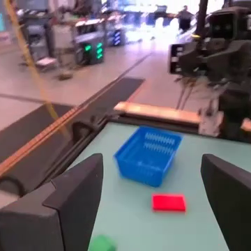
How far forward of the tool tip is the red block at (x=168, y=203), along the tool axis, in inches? 9.8 in
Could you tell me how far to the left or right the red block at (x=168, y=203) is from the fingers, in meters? Right by 0.058 m
